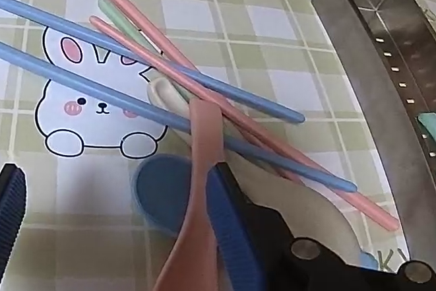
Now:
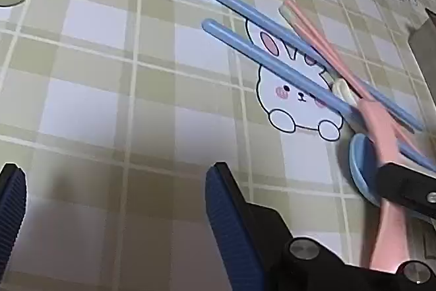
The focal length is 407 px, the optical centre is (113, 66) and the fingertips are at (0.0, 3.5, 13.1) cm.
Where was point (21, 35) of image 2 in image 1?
out of view
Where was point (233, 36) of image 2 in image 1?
[13, 53]
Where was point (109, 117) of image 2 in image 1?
out of view
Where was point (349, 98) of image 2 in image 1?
[174, 99]
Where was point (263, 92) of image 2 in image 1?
[44, 112]
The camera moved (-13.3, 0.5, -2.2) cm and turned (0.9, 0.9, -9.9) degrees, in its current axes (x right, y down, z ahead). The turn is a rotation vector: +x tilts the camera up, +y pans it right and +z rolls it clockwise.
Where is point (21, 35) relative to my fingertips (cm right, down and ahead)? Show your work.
Same point in image 1: out of view, so can't triangulate
Depth by eye ≈ 21.3 cm
Right of the camera = (x − centre x) × depth ÷ focal length = (21 − 113) × 21.3 ÷ 407 = -4.8 cm
Down from the camera = (y − centre y) × depth ÷ focal length = (35 − 66) × 21.3 ÷ 407 = -1.6 cm
From the fingertips = (right, down, depth) − fingertips = (-4.8, -1.6, 21.3) − (0.0, 3.5, 13.1) = (-4.8, -5.1, 8.2) cm
Would the fingertips close on that exact spot? no
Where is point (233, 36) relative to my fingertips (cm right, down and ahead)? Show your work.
Same point in image 1: (13, 53)
Lens distortion: small
With the camera's turn undone = (13, 53) rotated by (-0.9, -0.9, 9.9) degrees = (9, 42)
Disparity in x = 9 − 233 = -224 px
Pixels from centre = 9 − 113 = -104 px
Depth = (focal length × move right − pixels from centre × move ahead) ÷ disparity = (407 × (-13.3) − (-104) × (-2.2)) ÷ (-224) = (-5413.1 − 228.8) ÷ (-224) = -5641.9 ÷ (-224) = 25.2 cm
Right of the camera ≈ 7.7 cm
Down from the camera ≈ -1.9 cm
From the fingertips = (right, down, depth) − fingertips = (7.7, -1.9, 25.2) − (0.0, 3.5, 13.1) = (7.7, -5.4, 12.1) cm
Would the fingertips close on that exact spot? no
